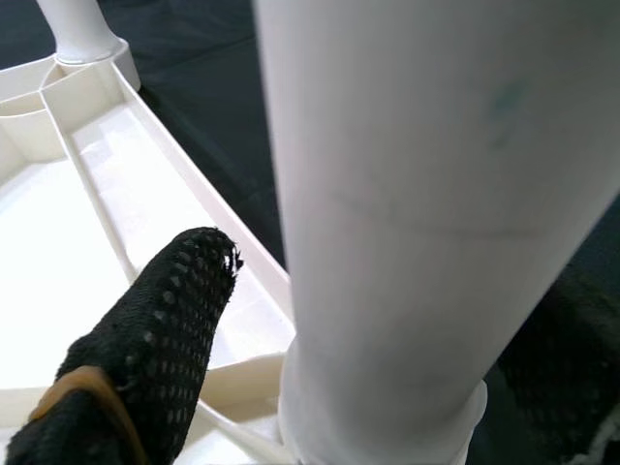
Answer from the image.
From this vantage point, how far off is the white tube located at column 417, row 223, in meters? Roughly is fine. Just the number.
0.05
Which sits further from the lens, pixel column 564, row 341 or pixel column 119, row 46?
pixel column 119, row 46
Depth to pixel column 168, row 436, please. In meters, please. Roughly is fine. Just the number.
0.06
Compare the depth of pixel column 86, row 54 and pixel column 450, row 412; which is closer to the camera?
pixel column 450, row 412
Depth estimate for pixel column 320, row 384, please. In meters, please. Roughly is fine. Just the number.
0.07
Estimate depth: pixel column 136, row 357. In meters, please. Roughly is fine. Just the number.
0.06
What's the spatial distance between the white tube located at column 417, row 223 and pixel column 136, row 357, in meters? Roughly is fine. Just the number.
0.04
